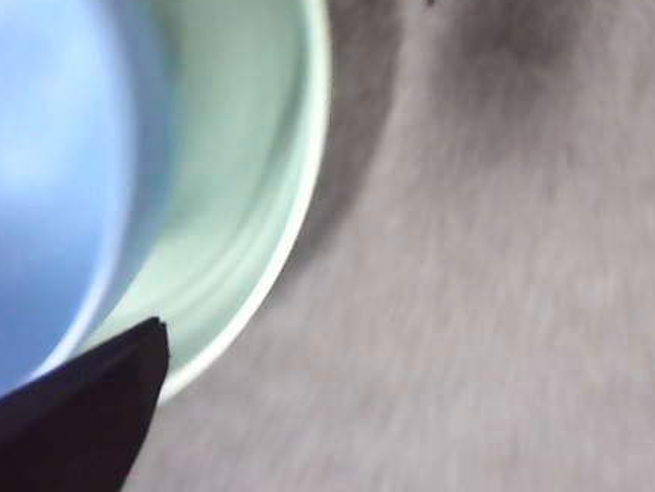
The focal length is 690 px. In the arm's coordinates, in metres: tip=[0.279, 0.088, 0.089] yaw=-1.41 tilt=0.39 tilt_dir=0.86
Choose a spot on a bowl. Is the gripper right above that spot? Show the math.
Bowl: at (9, 113)
Spot straight below the gripper: (485, 262)
Offset right in the image ≈ -0.143 m
Offset up in the image ≈ 0.039 m
Image right, in the arm's axes = (cos(yaw), sin(yaw)) = (cos(-1.41), sin(-1.41)) = (0.160, -0.987)
Image up, in the arm's axes = (-sin(yaw), cos(yaw)) = (0.987, 0.160)
Move = offset right · image right + offset up · image up = -0.143 · (0.160, -0.987) + 0.039 · (0.987, 0.160) = (0.016, 0.147) m
Target = tip + move = (0.279, 0.088) + (0.016, 0.147) = (0.295, 0.235) m
Length of the move = √(0.016² + 0.147²) = 0.148 m
Lined up (within 0.02 m)? 0.148 ≥ 0.02, so no
